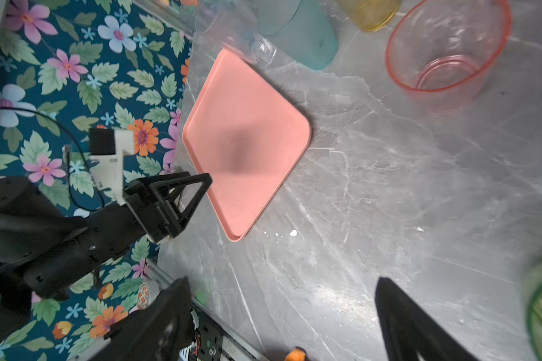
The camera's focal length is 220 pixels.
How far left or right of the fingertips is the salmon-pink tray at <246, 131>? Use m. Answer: left 0.066 m
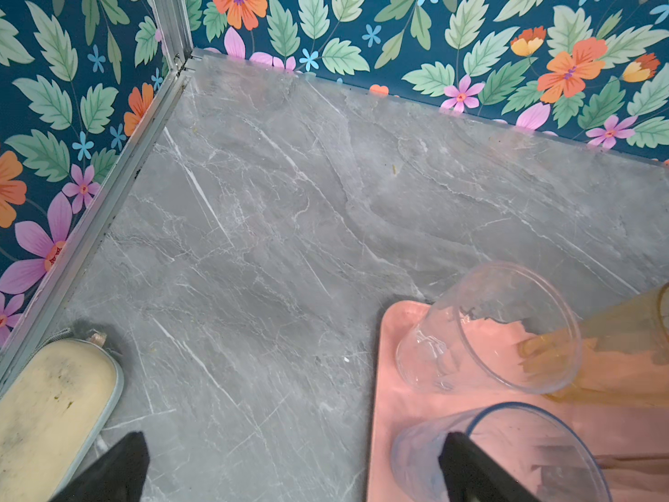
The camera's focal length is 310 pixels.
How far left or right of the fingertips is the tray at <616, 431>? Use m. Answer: right 0.327 m
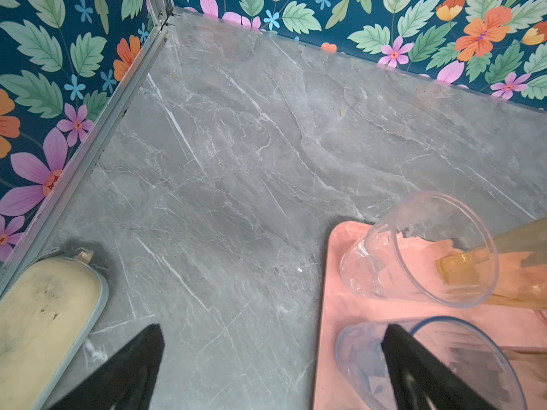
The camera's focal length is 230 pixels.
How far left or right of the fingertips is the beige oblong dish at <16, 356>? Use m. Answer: left 0.221 m
